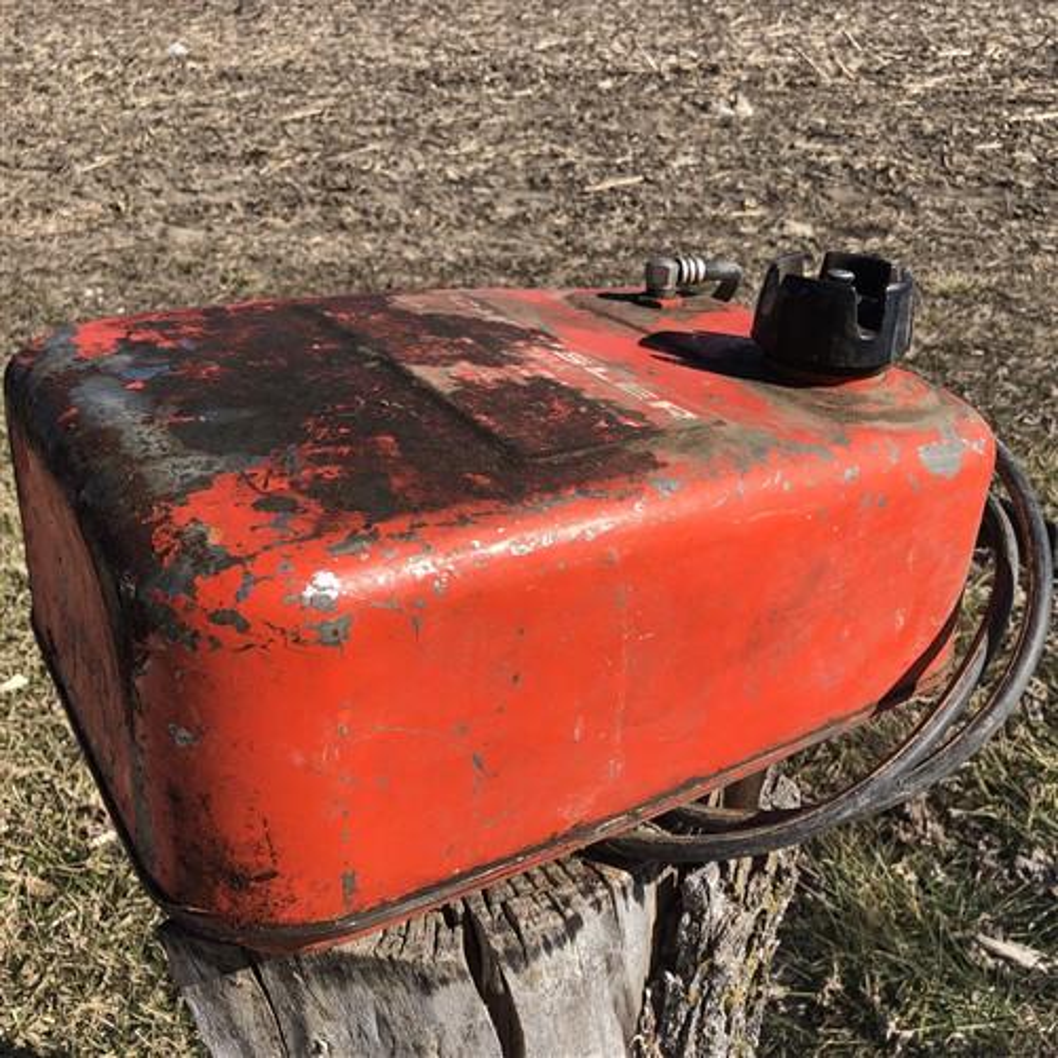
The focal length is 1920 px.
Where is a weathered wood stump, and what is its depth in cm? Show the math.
Position in the image: (516, 972)
Endpoints: (193, 1010), (776, 940)
Size in pixels = sqrt((776 - 193)**2 + (1010 - 940)**2) = 587 px
Physical size ~ 30.5 cm
Distance from the camera = focal length * physical size / size in pixels = 1920 * 30.5 / 587 = 99.8 cm
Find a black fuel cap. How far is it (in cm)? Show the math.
Position in the image: (835, 313)
Endpoints: (754, 317), (911, 311)
Size in pixels = sqrt((911 - 754)**2 + (317 - 311)**2) = 157 px
Physical size ~ 7.9 cm
Distance from the camera = focal length * physical size / size in pixels = 1920 * 7.9 / 157 = 96.6 cm
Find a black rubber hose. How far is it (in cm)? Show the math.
Position in the image: (928, 735)
Endpoints: (674, 862), (1050, 575)
Size in pixels = sqrt((1050 - 674)**2 + (862 - 575)**2) = 473 px
Physical size ~ 25.4 cm
Distance from the camera = focal length * physical size / size in pixels = 1920 * 25.4 / 473 = 103.1 cm
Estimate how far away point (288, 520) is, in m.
0.81
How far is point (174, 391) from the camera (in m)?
0.91
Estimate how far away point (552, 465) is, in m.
0.86
